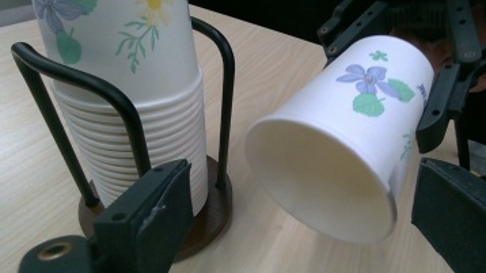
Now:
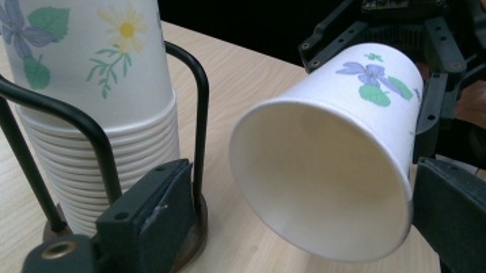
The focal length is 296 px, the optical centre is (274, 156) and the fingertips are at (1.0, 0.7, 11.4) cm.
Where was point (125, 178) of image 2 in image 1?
[154, 155]
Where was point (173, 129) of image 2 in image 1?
[199, 106]
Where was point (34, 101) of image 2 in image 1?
[67, 75]
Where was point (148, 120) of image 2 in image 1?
[176, 95]
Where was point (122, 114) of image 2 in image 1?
[151, 89]
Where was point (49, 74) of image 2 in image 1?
[80, 48]
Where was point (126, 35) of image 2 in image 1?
[154, 7]
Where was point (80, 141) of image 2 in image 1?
[112, 117]
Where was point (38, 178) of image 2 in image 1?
[72, 155]
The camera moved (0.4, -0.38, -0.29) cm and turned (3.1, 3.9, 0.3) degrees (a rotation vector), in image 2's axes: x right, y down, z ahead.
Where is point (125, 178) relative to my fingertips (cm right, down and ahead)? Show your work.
Match in image 1: (154, 155)
Lens distortion: small
Without the rotation = (154, 155) rotated by (-3.1, -3.9, -0.3) degrees = (130, 172)
Parallax in y = 172 - 178 = -6 px, too small to triangulate
Depth ~ 15.1 cm
Right of the camera = (x - centre x) * depth / focal length = (125 - 274) * 15.1 / 296 = -7.6 cm
Down from the camera = (y - centre y) * depth / focal length = (178 - 156) * 15.1 / 296 = 1.1 cm
From the fingertips = (right, down, depth) - fingertips = (-7.6, 1.1, 15.1) - (1.0, 0.7, 11.4) = (-8.6, 0.4, 3.7) cm
Between the fingers? no
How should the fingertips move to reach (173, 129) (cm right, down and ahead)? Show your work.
Match in image 1: (199, 106)
Lens distortion: small
Without the rotation = (199, 106) rotated by (-3.1, -3.9, -0.3) degrees = (178, 122)
Parallax in y = 122 - 129 = -7 px, too small to triangulate
Depth ~ 16.5 cm
Right of the camera = (x - centre x) * depth / focal length = (173 - 274) * 16.5 / 296 = -5.6 cm
Down from the camera = (y - centre y) * depth / focal length = (129 - 156) * 16.5 / 296 = -1.5 cm
From the fingertips = (right, down, depth) - fingertips = (-5.6, -1.5, 16.5) - (1.0, 0.7, 11.4) = (-6.6, -2.2, 5.1) cm
Between the fingers? no
